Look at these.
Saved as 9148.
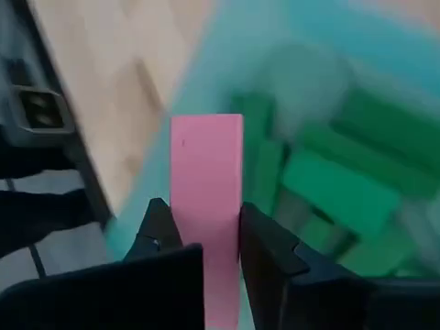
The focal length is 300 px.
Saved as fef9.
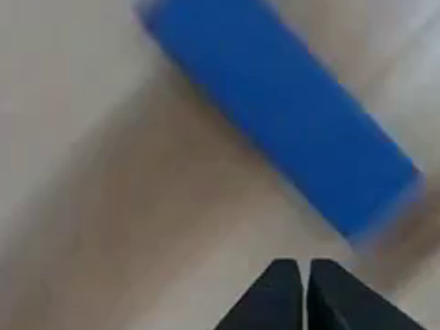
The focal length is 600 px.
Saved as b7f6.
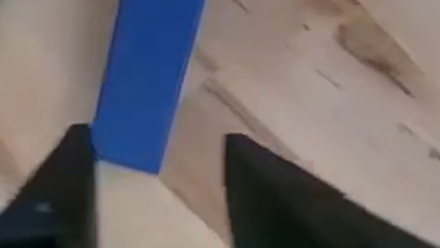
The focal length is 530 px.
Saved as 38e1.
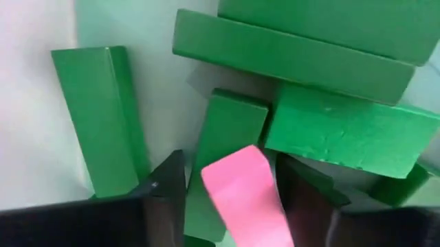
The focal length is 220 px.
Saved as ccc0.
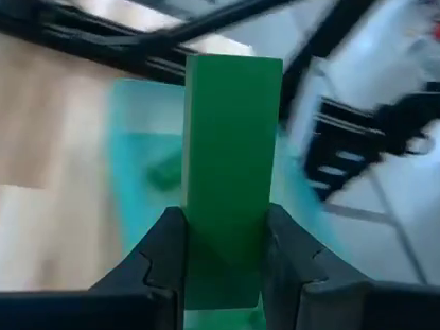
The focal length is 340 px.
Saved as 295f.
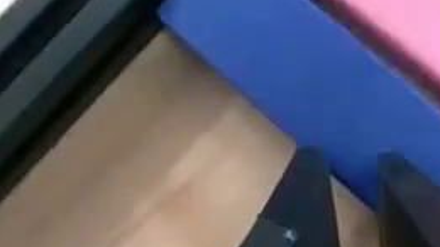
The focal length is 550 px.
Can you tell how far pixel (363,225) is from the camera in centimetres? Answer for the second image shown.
15.6 centimetres.
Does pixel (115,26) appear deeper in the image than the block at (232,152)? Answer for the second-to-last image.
Yes.
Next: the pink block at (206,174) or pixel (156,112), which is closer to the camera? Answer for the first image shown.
The pink block at (206,174).
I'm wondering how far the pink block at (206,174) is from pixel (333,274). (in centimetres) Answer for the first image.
5.2 centimetres.
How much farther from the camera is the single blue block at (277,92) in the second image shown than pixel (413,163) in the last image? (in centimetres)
5.2 centimetres.
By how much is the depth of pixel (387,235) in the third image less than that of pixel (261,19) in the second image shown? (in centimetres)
8.0 centimetres.
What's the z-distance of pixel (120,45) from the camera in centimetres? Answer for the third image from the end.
9.6 centimetres.
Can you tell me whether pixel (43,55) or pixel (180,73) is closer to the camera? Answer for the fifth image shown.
Pixel (43,55).
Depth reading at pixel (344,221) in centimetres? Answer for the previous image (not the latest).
192.7 centimetres.
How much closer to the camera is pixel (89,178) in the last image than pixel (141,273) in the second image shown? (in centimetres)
3.1 centimetres.
